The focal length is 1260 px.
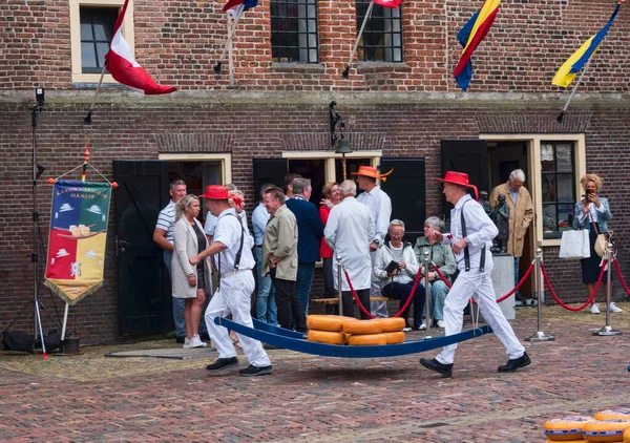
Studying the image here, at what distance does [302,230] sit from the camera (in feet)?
53.5

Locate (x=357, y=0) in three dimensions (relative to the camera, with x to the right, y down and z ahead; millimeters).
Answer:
(658, -3418, 19531)

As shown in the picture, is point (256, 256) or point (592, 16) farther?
point (592, 16)

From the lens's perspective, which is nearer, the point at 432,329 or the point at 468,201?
the point at 468,201

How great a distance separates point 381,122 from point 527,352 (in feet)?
20.4

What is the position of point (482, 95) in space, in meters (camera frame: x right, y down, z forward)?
(2.68, -2.03, 20.22)

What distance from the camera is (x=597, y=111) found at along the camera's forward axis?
21188 mm

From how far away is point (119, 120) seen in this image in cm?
1762

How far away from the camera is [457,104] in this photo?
2003 centimetres

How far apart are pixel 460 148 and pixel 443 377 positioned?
809 centimetres

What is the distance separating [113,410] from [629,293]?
29.7ft

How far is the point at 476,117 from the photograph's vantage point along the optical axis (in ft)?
66.3

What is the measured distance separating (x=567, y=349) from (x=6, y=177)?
303 inches

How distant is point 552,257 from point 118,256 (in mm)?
7427

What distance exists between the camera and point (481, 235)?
40.5 feet

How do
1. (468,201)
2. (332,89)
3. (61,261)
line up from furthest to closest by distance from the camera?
(332,89) → (61,261) → (468,201)

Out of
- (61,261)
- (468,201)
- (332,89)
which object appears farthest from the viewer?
(332,89)

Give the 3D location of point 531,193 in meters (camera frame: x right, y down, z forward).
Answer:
(3.56, -0.46, 20.75)

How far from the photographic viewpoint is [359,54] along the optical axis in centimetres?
1961

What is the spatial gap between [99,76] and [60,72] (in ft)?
1.85

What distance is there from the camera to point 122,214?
690 inches

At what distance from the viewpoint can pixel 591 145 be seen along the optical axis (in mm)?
21094
